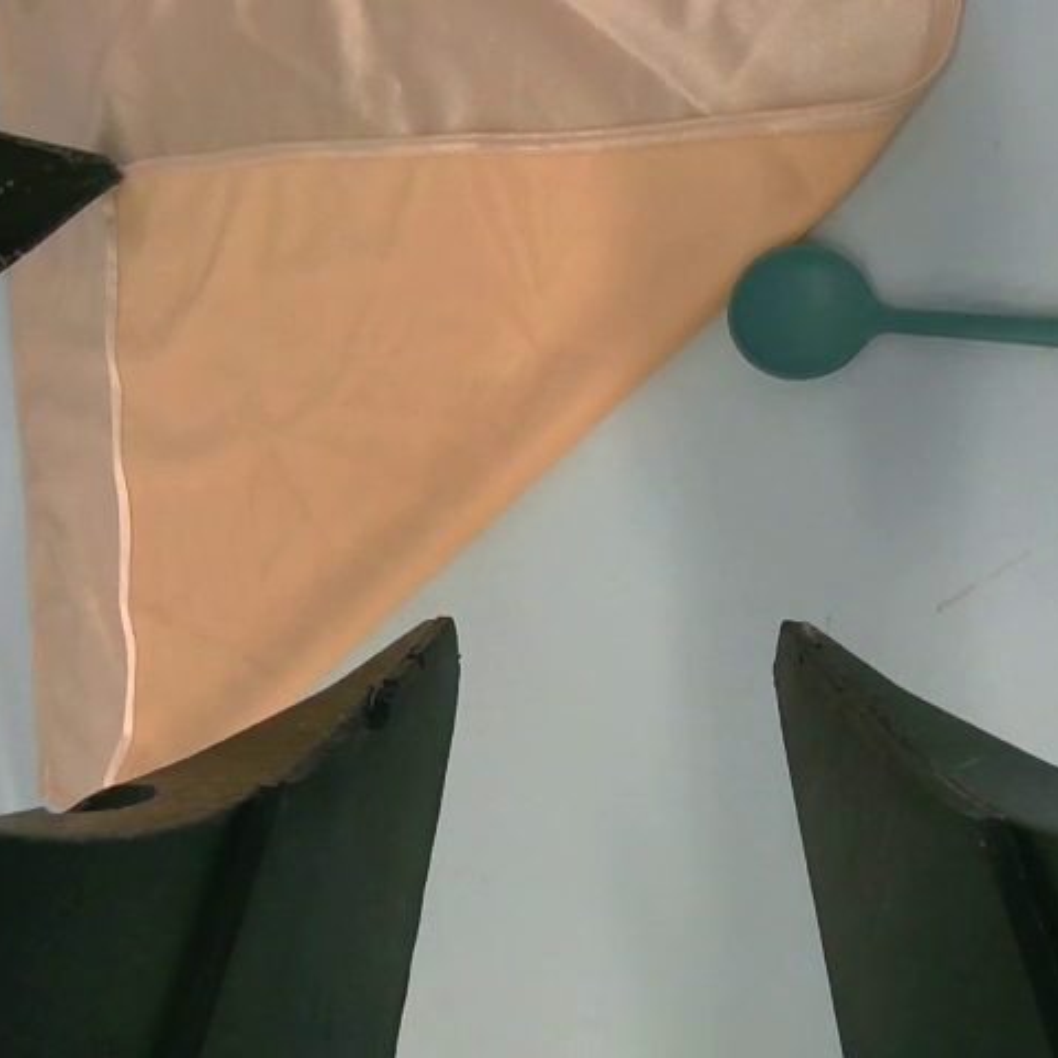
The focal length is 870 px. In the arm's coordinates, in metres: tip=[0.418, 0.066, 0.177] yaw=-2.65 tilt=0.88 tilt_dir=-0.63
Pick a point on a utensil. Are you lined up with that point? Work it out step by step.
Utensil: at (799, 309)
Spot straight below the gripper: (840, 533)
Error right in the picture ≈ -0.010 m
Error up in the picture ≈ 0.072 m
Picture right, in the arm's axes = (cos(yaw), sin(yaw)) = (cos(-2.65), sin(-2.65)) = (-0.882, -0.472)
Picture up, in the arm's axes = (-sin(yaw), cos(yaw)) = (0.472, -0.882)
Move = error right × picture right + error up × picture up = -0.010 × (-0.882, -0.472) + 0.072 × (0.472, -0.882) = (0.043, -0.059) m
New position = tip + move = (0.418, 0.066) + (0.043, -0.059) = (0.461, 0.007) m
Distance to move = √(0.043² + (-0.059)²) = 0.073 m
Lined up (within 0.02 m)? 0.073 ≥ 0.02, so no
